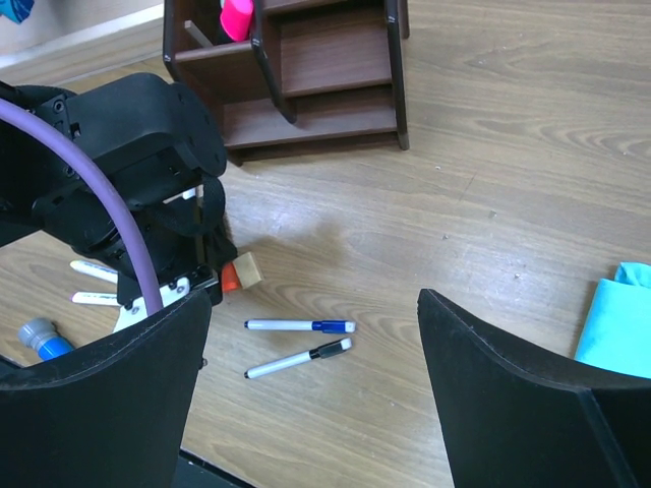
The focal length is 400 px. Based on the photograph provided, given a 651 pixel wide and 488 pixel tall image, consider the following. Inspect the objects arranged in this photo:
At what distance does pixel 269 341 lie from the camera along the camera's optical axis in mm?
399

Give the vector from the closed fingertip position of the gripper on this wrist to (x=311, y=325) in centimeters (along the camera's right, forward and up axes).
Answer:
(-1.0, 23.2, -5.6)

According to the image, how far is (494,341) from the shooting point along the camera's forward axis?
0.093 meters

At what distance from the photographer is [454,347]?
107 millimetres

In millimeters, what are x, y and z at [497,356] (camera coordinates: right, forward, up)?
(36, 84, -23)

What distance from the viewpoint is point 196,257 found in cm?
29.7

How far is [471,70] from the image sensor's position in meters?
0.390

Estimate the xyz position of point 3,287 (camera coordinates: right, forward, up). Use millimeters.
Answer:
(-404, 491, -51)

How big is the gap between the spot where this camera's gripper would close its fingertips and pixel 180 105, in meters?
0.138

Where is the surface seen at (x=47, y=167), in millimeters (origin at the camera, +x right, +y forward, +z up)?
(-142, 200, 40)

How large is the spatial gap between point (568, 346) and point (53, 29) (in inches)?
27.91

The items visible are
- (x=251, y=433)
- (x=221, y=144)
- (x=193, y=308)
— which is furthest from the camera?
(x=251, y=433)

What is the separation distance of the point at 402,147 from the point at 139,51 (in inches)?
13.32

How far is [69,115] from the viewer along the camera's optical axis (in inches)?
7.92

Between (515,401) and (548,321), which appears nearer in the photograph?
(515,401)

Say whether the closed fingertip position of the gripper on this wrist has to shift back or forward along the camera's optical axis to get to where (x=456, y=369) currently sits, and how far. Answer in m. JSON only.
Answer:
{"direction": "back", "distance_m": 0.044}

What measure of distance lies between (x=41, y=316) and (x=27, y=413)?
20.12 inches

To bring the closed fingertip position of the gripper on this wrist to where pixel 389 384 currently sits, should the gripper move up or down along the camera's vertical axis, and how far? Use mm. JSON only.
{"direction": "down", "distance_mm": 108}

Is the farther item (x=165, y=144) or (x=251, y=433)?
(x=251, y=433)

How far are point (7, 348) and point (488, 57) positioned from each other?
0.631 meters

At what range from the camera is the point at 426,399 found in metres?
0.357

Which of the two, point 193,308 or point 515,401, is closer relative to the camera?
point 515,401

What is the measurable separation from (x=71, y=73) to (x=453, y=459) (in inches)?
23.46

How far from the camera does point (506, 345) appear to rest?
0.090 metres

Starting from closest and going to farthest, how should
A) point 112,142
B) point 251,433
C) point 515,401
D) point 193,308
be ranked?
point 515,401, point 193,308, point 112,142, point 251,433

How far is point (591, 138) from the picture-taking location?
355 mm

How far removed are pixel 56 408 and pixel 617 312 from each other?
0.367 metres
